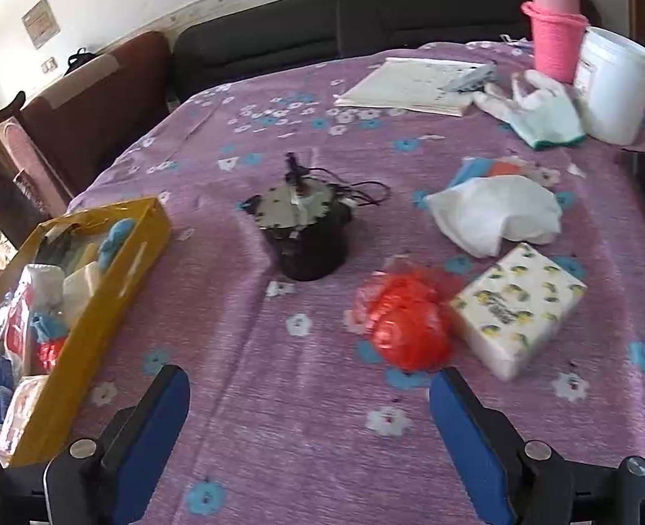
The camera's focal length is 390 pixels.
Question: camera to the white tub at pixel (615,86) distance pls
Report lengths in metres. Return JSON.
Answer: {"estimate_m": 0.259}

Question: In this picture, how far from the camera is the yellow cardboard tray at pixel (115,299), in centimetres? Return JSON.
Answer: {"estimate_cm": 29.1}

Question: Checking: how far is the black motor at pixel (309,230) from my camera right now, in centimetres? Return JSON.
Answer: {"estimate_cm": 25.2}

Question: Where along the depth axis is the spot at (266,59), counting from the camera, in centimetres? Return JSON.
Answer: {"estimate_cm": 145.8}

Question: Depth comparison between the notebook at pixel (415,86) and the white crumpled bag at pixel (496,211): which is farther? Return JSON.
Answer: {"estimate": "notebook"}

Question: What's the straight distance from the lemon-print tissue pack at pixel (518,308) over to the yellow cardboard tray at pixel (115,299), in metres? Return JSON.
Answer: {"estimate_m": 0.300}

